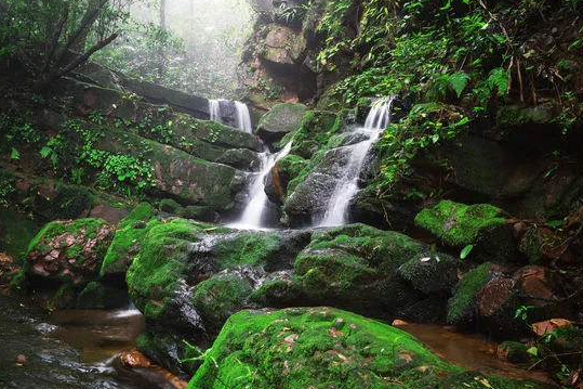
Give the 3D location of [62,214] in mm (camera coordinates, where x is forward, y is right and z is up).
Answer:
(9466, -6018, -516)

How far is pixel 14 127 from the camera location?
10290 millimetres

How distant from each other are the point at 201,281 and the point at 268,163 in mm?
7111

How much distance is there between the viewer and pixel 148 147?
11.1 meters

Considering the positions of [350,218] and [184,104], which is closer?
[350,218]

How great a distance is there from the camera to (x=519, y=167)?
5257 millimetres

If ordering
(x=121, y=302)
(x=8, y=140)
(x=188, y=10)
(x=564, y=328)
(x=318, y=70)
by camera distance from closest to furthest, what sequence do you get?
(x=564, y=328) < (x=121, y=302) < (x=8, y=140) < (x=318, y=70) < (x=188, y=10)

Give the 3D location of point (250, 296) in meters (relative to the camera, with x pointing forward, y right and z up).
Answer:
(4.16, -0.48, -1.19)

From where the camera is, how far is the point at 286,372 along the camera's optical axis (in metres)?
2.29

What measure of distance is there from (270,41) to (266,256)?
44.9 ft

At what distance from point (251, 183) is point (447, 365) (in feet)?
29.0

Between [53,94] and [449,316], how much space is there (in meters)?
12.6

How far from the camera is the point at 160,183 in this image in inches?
427

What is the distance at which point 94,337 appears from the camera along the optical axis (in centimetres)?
543

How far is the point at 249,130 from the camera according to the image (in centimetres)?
1538

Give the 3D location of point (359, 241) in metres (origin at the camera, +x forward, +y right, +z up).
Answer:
(4.64, 0.89, -0.61)

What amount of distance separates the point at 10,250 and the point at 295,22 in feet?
43.9

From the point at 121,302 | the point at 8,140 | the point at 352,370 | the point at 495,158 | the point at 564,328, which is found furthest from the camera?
the point at 8,140

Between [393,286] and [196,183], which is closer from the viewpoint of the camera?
[393,286]

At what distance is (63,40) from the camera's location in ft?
36.2

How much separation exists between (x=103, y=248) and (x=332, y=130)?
229 inches

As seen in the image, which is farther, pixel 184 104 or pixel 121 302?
pixel 184 104

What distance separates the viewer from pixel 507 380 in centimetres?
218
